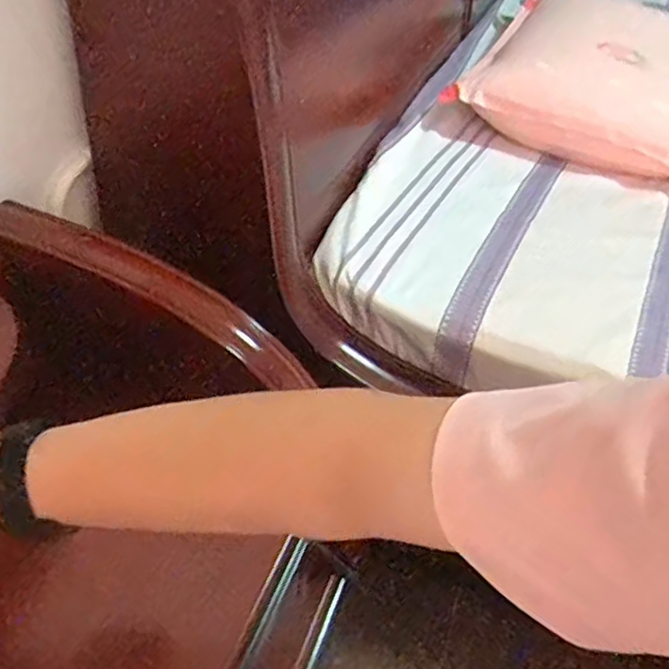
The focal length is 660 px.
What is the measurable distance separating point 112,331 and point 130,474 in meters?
0.272

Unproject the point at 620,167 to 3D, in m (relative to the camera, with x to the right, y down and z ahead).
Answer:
(0.426, -0.249, 0.996)

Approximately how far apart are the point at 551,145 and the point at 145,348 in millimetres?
737

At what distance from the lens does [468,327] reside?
0.745 m

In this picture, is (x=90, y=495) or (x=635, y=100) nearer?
(x=90, y=495)

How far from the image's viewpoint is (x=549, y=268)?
885 mm

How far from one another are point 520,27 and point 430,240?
53.7 centimetres

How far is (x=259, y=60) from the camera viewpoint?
621 mm

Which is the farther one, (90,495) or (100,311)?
(100,311)

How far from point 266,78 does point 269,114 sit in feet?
0.104

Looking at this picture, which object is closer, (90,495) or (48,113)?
(90,495)

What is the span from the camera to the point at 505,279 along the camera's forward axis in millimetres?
890

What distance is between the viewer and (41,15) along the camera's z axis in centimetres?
60.4

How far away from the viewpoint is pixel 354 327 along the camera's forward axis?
2.639 feet

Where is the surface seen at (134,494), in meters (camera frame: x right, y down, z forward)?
(-0.105, 0.084, 0.346)

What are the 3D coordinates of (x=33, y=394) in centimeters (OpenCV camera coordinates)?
(-26.5, 5.3, 58.4)

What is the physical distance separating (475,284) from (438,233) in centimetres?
13.6

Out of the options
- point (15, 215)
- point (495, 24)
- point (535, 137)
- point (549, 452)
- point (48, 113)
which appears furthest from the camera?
point (495, 24)

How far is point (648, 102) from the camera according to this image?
105.1cm

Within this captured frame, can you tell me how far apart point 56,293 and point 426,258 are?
1.702 feet

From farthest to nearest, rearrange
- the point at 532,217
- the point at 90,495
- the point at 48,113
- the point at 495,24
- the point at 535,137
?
the point at 495,24 → the point at 535,137 → the point at 532,217 → the point at 48,113 → the point at 90,495

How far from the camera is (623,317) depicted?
32.56 inches

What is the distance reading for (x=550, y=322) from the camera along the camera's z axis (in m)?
0.870
